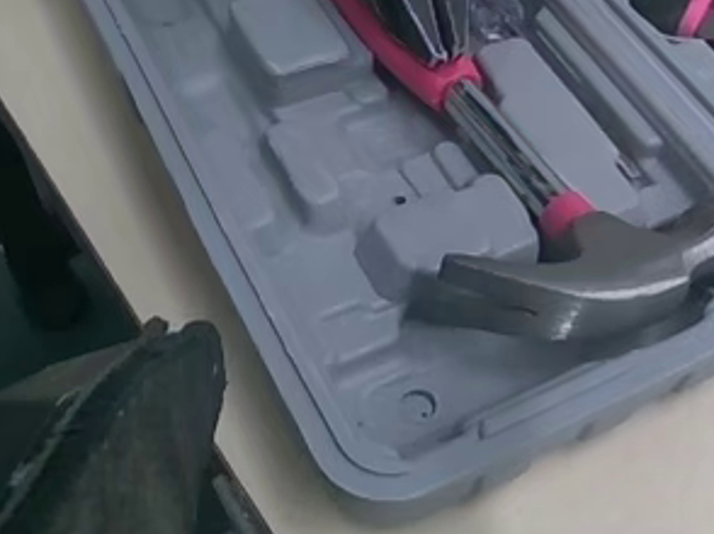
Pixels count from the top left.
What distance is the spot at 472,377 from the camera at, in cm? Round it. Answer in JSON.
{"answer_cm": 20}
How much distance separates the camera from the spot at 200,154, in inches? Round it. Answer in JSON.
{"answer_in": 9}
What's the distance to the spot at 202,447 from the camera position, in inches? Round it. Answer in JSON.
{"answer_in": 4}
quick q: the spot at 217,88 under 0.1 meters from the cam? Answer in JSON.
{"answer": false}
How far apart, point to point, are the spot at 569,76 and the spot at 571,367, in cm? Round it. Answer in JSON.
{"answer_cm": 9}
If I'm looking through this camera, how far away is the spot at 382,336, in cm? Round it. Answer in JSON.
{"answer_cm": 21}
